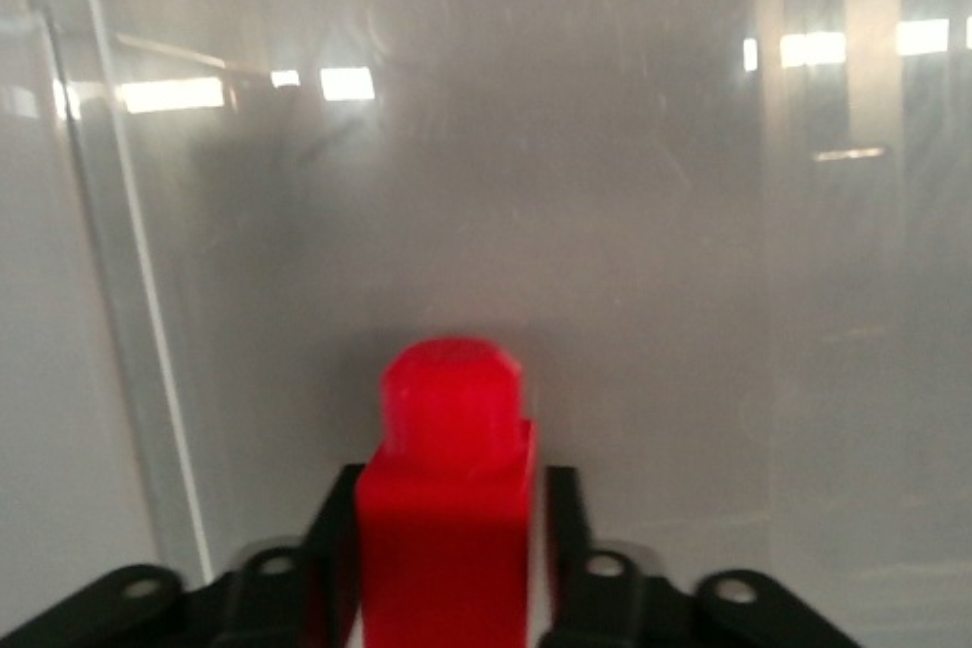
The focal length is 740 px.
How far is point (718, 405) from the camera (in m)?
0.162
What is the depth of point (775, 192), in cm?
15.2
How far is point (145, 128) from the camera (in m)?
0.158
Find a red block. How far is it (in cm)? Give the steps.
Location: (446, 527)
Endpoints: (355, 498), (534, 507)
Size in the image = √((534 − 355)² + (507 − 498)²) = 179 px
True size ≈ 3.3 cm
Depth = focal length × true size / size in the image = 740 × 3.3 / 179 = 13.6 cm
